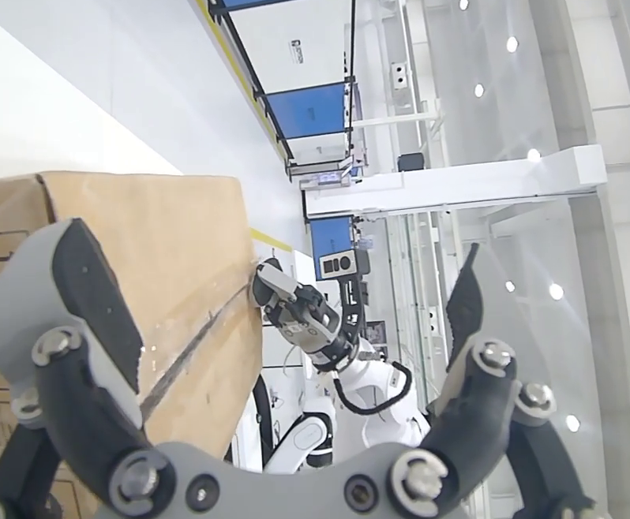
lens-to-surface at (306, 420) distance (feet): 6.5
depth to the surface at (413, 271) (feet): 24.8
the surface at (584, 366) range from camera (feet): 19.0
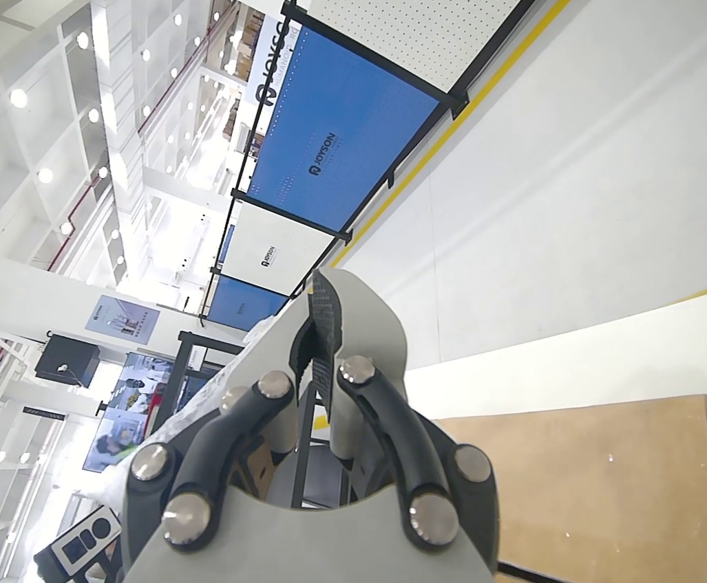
lens-to-surface at (565, 234) distance (feet): 3.9
depth to the surface at (659, 574) (feet): 0.6
the surface at (666, 579) range from camera (feet): 0.6
